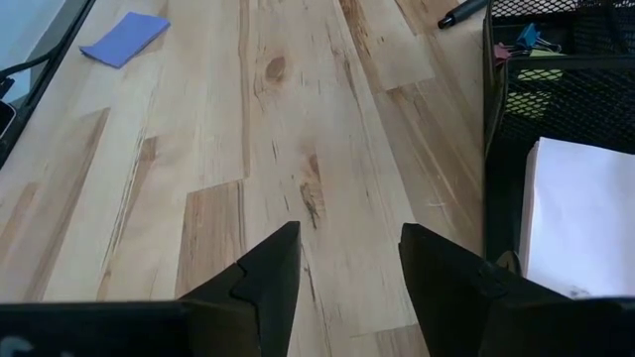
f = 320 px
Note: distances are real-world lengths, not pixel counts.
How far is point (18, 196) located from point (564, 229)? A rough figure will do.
351 millimeters

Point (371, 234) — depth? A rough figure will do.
164 millimeters

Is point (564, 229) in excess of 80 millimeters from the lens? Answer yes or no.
yes

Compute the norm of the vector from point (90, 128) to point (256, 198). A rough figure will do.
189 millimeters

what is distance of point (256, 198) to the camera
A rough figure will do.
193 millimeters

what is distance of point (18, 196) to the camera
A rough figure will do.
250 millimeters

